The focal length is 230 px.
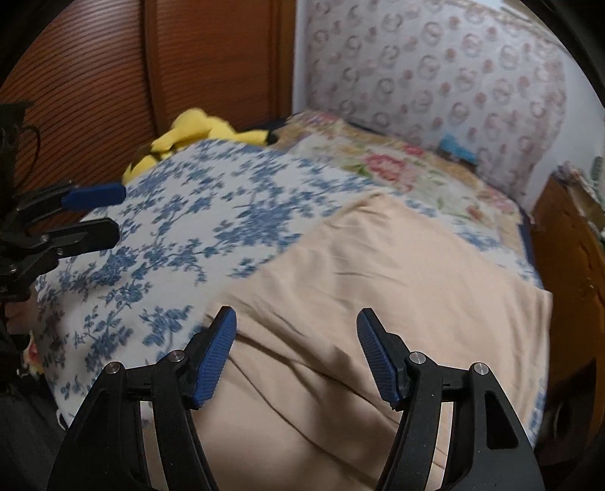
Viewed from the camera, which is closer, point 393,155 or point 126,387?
point 126,387

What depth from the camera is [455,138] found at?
136.1 cm

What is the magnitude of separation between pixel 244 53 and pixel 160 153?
2.374 ft

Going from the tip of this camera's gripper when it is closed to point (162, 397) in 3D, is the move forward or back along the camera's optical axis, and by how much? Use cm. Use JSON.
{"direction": "back", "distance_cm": 7.7}

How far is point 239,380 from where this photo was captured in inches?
5.65

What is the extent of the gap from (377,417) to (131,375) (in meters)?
0.14

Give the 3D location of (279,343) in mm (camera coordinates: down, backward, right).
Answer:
(66, -157, -12)

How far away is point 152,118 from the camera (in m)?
0.68

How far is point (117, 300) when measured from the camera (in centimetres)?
17.8

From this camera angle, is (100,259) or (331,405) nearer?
(331,405)

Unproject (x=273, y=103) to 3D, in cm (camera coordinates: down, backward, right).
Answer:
(-84.4, -114.3, -12.9)

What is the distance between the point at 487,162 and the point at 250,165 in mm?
1939

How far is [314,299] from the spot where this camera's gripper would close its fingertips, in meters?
0.06

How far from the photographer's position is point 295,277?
203 mm

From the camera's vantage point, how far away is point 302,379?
0.460 ft

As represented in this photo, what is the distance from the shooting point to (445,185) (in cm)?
88.5

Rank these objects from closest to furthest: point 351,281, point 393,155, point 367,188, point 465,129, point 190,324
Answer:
point 190,324, point 351,281, point 367,188, point 393,155, point 465,129

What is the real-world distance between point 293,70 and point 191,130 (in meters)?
1.77

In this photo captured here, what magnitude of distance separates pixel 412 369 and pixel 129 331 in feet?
0.70

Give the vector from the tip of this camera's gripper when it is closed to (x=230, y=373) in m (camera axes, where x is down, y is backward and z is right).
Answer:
(0.052, -0.017, -0.048)

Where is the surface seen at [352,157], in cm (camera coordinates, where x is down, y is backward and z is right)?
(-42.0, -96.8, 25.2)

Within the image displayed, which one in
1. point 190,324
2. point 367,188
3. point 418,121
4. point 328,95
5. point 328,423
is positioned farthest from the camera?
point 328,95

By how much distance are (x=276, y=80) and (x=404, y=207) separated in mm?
1229

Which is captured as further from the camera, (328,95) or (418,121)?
(328,95)

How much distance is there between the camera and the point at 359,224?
0.25m

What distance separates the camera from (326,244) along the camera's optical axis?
231 mm

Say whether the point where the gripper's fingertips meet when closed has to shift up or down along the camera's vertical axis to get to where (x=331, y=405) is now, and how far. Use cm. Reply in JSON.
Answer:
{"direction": "down", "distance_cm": 6.4}
